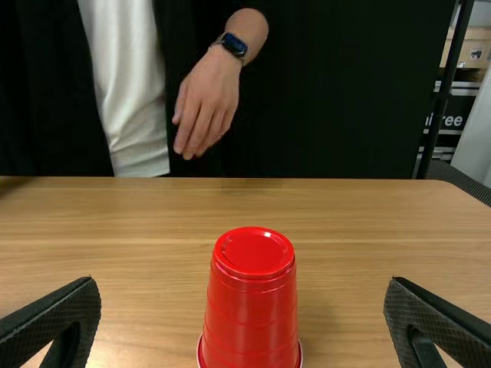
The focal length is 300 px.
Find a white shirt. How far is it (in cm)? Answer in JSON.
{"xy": [120, 26], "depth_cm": 54.4}
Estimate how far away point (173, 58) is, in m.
0.575
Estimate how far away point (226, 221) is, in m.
0.477
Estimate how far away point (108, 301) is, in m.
0.322
